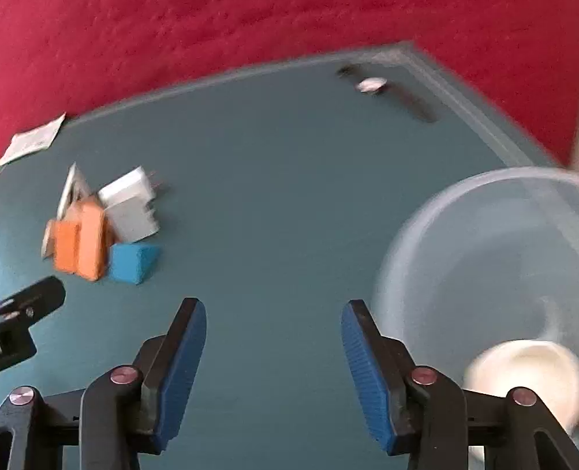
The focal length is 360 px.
Out of the spot at (x=463, y=413) and the spot at (x=209, y=312), the one further from the camera is the spot at (x=209, y=312).
From the lens, the spot at (x=300, y=37) is about 50.8 centimetres away.
Straight-line distance, the spot at (x=338, y=418) to the spot at (x=463, y=413): 10.4 centimetres.
